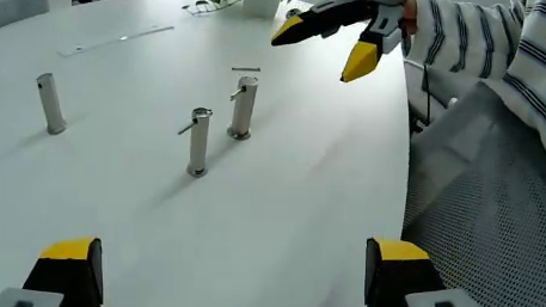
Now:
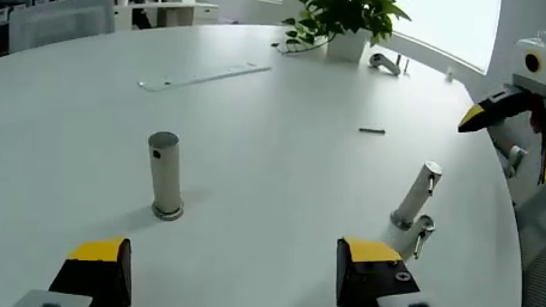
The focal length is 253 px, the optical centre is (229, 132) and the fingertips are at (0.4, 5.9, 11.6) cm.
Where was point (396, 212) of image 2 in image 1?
[230, 126]
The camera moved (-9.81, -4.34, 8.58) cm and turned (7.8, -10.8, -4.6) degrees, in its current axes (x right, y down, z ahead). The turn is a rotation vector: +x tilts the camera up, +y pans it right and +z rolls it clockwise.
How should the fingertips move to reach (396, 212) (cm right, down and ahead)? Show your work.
Match in image 1: (230, 126)
Lens distortion: too large to triangulate
Depth by eye ≈ 18.9 cm
Right of the camera ≈ 15.4 cm
Down from the camera ≈ 7.4 cm
From the fingertips = (right, down, depth) − fingertips = (15.4, 7.4, 18.9) − (0.4, 5.9, 11.6) = (15.0, 1.5, 7.3) cm
If I closed now, would that point be between the fingertips? no
